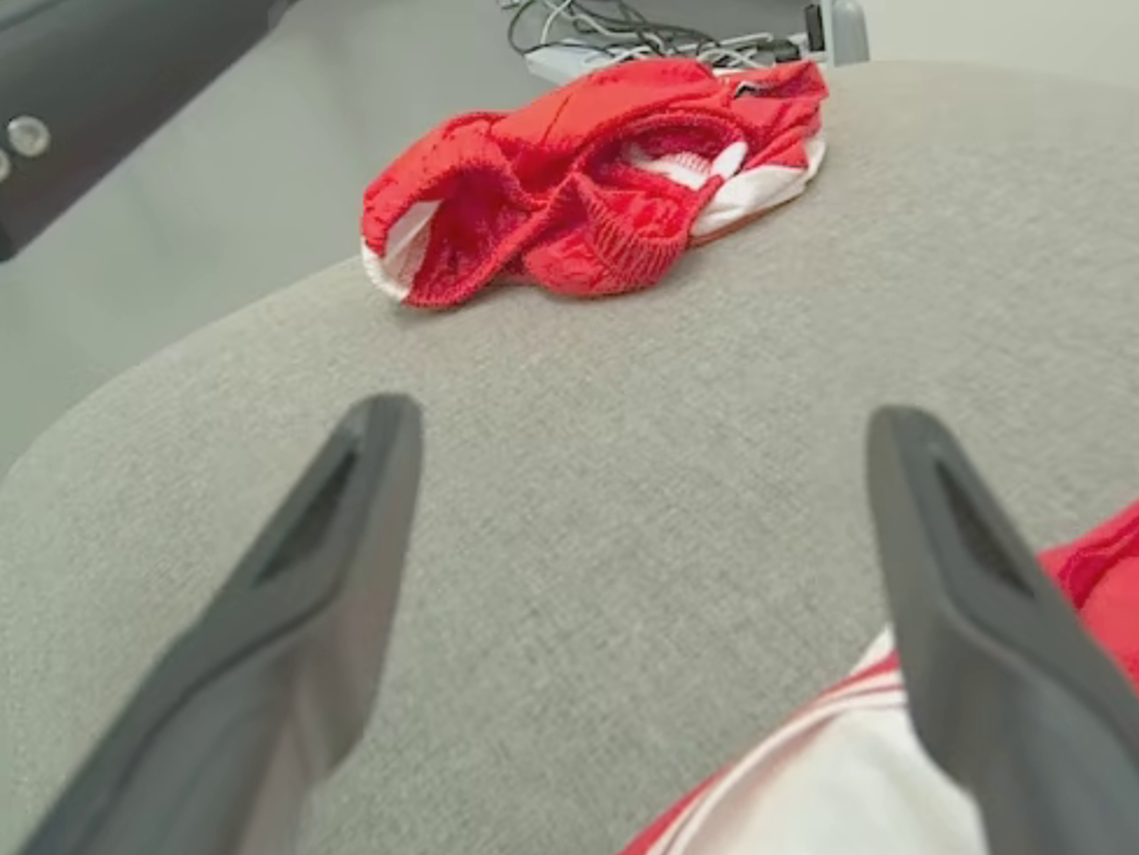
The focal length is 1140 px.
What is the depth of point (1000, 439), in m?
0.289
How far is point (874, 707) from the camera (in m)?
0.204
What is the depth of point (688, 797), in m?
0.205
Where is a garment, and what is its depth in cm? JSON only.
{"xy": [574, 189], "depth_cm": 40.8}
